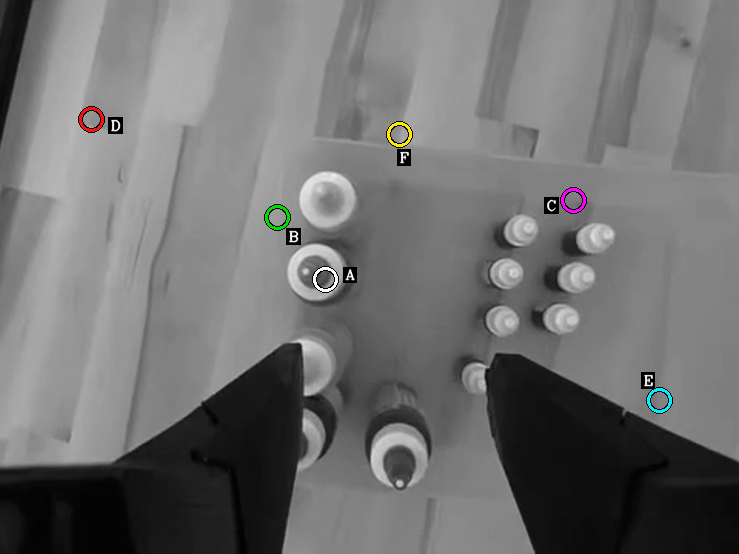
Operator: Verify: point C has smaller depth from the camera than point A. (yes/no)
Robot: no
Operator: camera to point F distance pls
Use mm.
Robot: 332mm
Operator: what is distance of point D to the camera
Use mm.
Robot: 339mm
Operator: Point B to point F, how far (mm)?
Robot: 98mm
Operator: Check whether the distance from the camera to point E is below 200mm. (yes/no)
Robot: no
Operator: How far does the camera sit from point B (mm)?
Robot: 333mm
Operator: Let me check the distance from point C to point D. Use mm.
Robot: 331mm
